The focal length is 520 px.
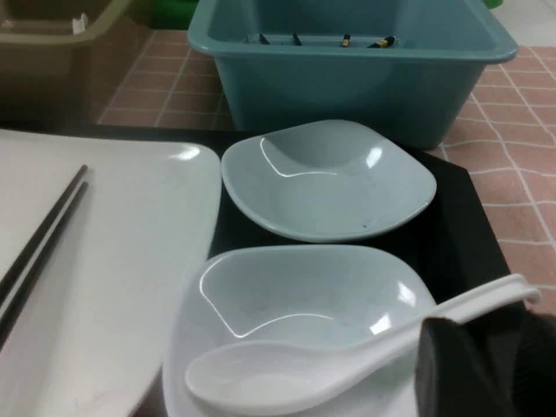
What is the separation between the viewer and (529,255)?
0.324 meters

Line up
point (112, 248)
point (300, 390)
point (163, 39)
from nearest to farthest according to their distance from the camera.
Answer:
point (300, 390) < point (112, 248) < point (163, 39)

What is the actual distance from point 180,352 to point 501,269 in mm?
173

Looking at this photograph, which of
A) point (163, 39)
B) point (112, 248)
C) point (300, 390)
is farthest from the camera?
point (163, 39)

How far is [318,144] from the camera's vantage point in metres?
0.394

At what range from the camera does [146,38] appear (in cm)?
60.1

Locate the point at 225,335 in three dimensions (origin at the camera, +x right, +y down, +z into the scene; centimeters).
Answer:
(-2.7, 6.6, 27.2)

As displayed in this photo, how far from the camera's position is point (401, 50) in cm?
35.2

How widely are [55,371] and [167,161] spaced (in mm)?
177

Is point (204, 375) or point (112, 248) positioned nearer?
point (204, 375)

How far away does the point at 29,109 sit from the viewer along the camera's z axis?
0.411 m

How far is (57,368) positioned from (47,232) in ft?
0.358

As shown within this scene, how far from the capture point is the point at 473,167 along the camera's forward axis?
40.3 centimetres

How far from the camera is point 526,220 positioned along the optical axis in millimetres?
352

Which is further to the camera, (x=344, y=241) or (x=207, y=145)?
(x=207, y=145)

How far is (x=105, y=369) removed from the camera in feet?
0.837

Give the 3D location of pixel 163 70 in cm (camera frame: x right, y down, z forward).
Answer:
(-11.5, -13.8, 53.5)

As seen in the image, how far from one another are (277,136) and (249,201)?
2.54 inches

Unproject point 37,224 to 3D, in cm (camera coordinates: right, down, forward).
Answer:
(-15.4, 1.0, 34.5)

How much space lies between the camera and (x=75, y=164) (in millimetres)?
394

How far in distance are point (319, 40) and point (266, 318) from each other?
1.339 ft

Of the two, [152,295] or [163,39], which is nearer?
[152,295]

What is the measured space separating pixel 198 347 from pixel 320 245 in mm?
87
